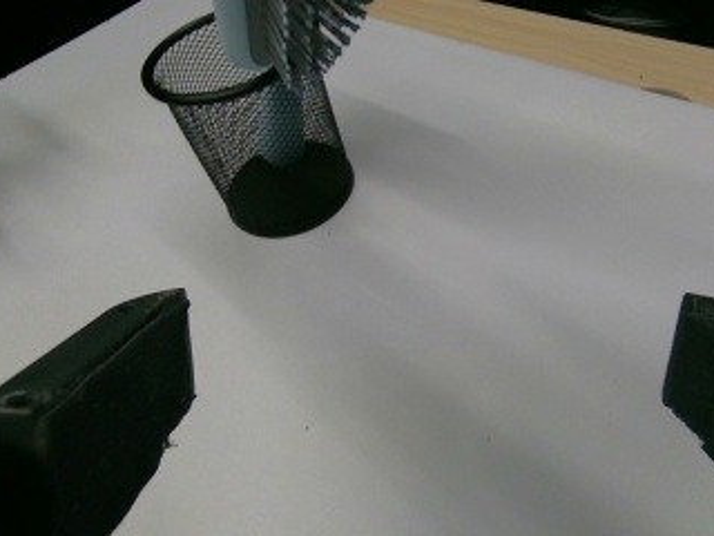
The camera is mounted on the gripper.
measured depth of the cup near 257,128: 9.2 inches
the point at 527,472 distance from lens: 7.2 inches
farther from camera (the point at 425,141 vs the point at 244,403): the point at 425,141
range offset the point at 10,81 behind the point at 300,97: 11.2 inches
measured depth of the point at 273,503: 7.9 inches
